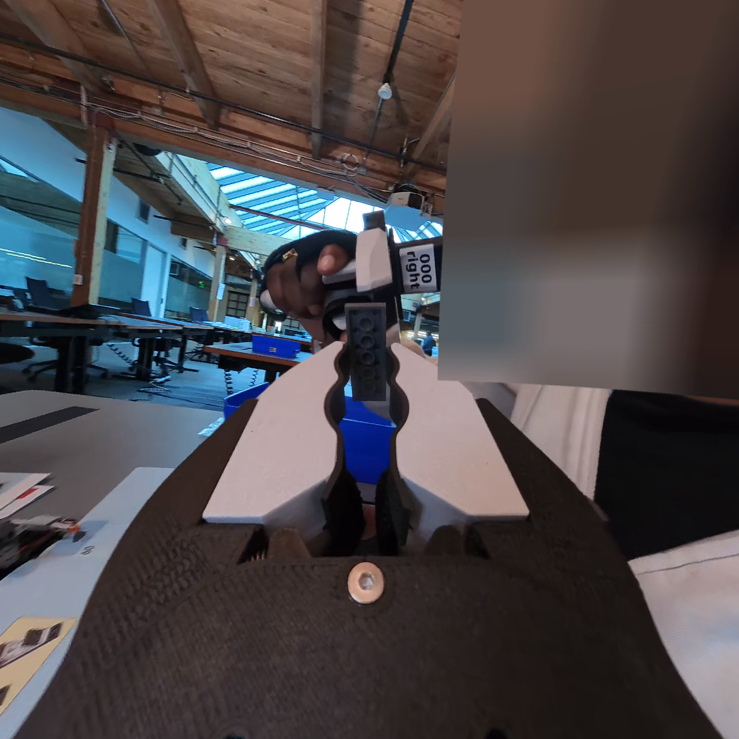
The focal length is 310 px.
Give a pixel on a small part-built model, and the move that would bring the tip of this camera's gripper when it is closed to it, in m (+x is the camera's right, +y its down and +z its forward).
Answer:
[32, 532], offset (-0.286, 0.148, 0.120)

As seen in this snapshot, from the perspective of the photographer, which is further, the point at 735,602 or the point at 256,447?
the point at 735,602

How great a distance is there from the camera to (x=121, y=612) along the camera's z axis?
0.162ft

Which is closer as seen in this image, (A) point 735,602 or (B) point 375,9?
(A) point 735,602

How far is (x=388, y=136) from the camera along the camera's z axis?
3.668 m

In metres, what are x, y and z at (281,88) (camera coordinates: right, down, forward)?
(-0.926, -2.956, 3.264)

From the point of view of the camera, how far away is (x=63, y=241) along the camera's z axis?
4.551 meters

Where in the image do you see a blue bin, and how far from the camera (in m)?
[368, 444], 0.484 m

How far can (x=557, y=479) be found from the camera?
70 millimetres

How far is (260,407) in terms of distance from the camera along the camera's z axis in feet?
0.300

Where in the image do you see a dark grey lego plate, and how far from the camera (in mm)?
(366, 352), 128 mm

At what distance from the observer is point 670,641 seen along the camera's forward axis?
139mm

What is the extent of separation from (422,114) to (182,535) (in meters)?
4.248

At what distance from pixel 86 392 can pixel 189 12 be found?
135.71 inches

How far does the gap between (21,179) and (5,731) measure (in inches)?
250.53

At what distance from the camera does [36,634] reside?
0.196 meters

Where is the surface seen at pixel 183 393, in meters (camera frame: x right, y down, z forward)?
(-2.097, 0.272, 3.501)

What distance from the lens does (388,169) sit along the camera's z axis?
4.045 meters

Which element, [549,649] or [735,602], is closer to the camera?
[549,649]

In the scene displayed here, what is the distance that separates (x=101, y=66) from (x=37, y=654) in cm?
475.5
